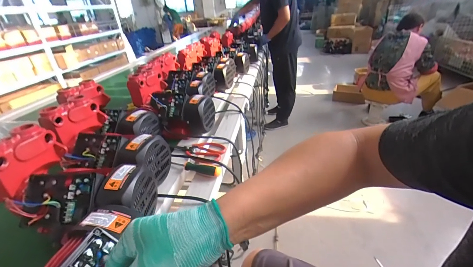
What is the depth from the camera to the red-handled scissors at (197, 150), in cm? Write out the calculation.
Edge pixels: (176, 146), (223, 154)
Physical size across the line of sight ≈ 14.3 cm
Apparent size = √((223 - 176)² + (154 - 146)²) = 48 px
Focal length ≈ 240 px
Distance = focal length · physical size / apparent size = 240 · 14.3 / 48 = 71.5 cm
